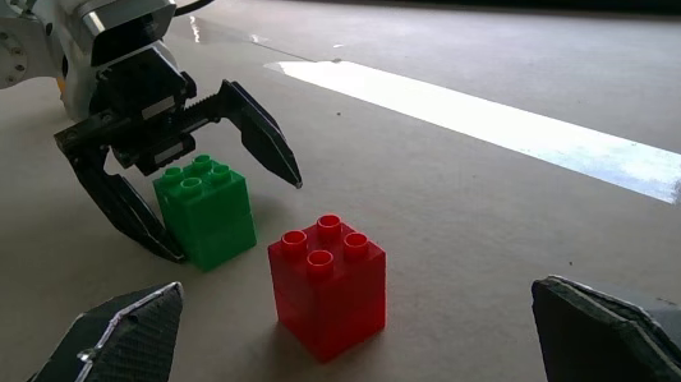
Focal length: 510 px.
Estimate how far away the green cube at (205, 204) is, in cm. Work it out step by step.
True size ≈ 4.6 cm
Opposite edges: (189, 166), (229, 259)
Apparent size = sqrt((229 - 189)^2 + (259 - 166)^2) = 101 px
Depth = focal length * true size / apparent size = 510 * 4.6 / 101 = 23.2 cm
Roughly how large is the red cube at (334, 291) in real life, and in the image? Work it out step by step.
True size ≈ 4.8 cm
Opposite edges: (299, 230), (363, 340)
Apparent size = sqrt((363 - 299)^2 + (340 - 230)^2) = 127 px
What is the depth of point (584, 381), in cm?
7.9
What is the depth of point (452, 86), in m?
0.385
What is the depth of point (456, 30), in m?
0.507
